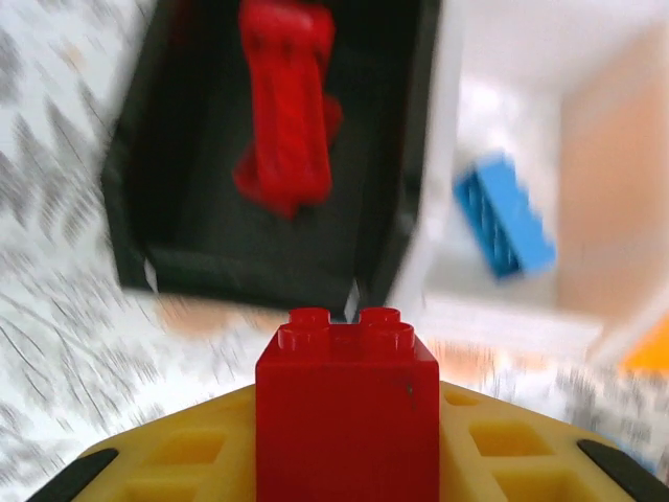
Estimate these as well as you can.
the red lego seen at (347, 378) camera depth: 69 mm.
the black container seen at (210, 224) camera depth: 223 mm.
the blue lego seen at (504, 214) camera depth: 209 mm.
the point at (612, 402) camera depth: 231 mm.
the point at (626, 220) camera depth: 197 mm.
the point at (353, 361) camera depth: 70 mm.
